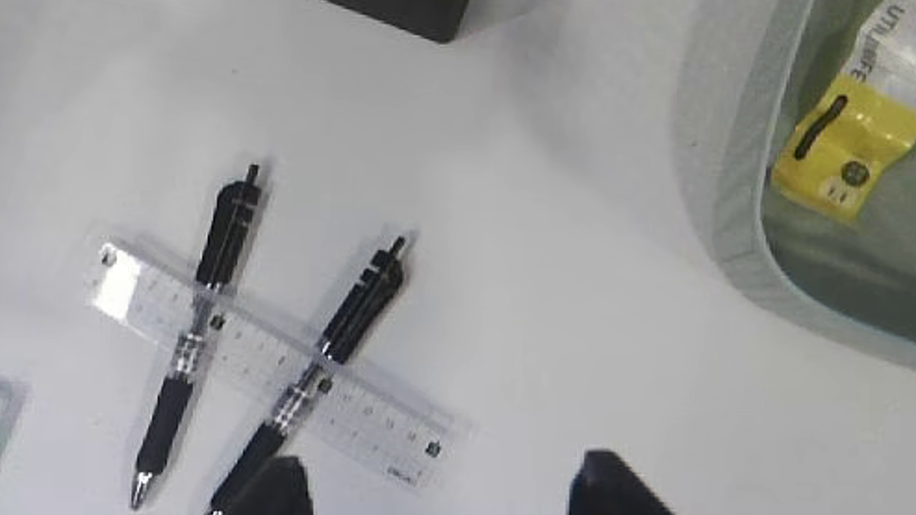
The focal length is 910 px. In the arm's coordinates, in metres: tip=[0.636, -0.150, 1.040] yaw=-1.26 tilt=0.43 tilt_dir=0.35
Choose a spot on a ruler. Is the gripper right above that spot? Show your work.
Ruler: pixel (392, 430)
Where the gripper would land: (432, 351)
Error right in the picture ≈ -0.016 m
Error up in the picture ≈ -0.031 m
Picture right, in the arm's axes = (cos(yaw), sin(yaw)) = (cos(-1.26), sin(-1.26)) = (0.306, -0.952)
Picture up, in the arm's axes = (-sin(yaw), cos(yaw)) = (0.952, 0.306)
Move = error right × picture right + error up × picture up = -0.016 × (0.306, -0.952) + (-0.031) × (0.952, 0.306) = (-0.034, 0.006) m
Target = tip + move = (0.636, -0.150) + (-0.034, 0.006) = (0.602, -0.144) m
Distance to move = √((-0.034)² + 0.006²) = 0.035 m
Lined up (within 0.02 m)? 0.035 ≥ 0.02, so no
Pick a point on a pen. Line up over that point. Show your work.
Pen: pixel (240, 195)
Where the gripper would land: (432, 351)
Error right in the picture ≈ -0.078 m
Error up in the picture ≈ 0.064 m
Picture right, in the arm's axes = (cos(yaw), sin(yaw)) = (cos(-1.26), sin(-1.26)) = (0.306, -0.952)
Picture up, in the arm's axes = (-sin(yaw), cos(yaw)) = (0.952, 0.306)
Move = error right × picture right + error up × picture up = -0.078 × (0.306, -0.952) + 0.064 × (0.952, 0.306) = (0.037, 0.094) m
Target = tip + move = (0.636, -0.150) + (0.037, 0.094) = (0.673, -0.056) m
Distance to move = √(0.037² + 0.094²) = 0.101 m
Lined up before moving (within 0.02 m)? 0.101 ≥ 0.02, so no
